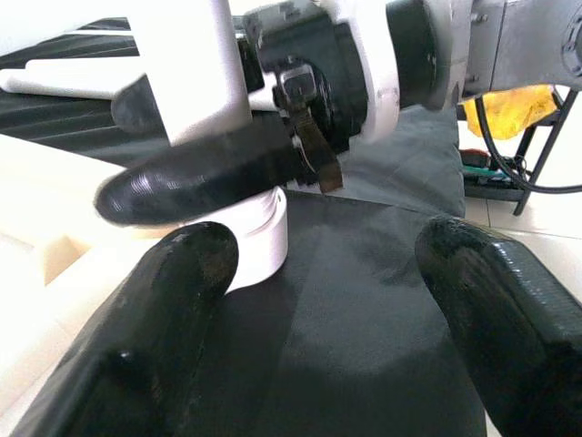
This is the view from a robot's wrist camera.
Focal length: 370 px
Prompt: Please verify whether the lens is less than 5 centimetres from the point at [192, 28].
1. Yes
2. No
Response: 2. No

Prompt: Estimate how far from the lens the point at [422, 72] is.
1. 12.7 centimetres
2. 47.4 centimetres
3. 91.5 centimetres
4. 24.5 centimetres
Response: 1. 12.7 centimetres

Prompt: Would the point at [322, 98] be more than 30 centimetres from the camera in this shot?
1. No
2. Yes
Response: 1. No

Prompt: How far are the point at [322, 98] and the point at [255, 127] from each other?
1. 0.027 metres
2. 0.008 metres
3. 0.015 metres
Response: 1. 0.027 metres

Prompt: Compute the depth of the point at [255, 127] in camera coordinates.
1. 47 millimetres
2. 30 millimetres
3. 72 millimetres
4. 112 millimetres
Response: 4. 112 millimetres

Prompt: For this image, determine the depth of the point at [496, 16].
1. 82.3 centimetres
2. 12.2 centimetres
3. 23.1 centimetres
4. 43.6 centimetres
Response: 2. 12.2 centimetres

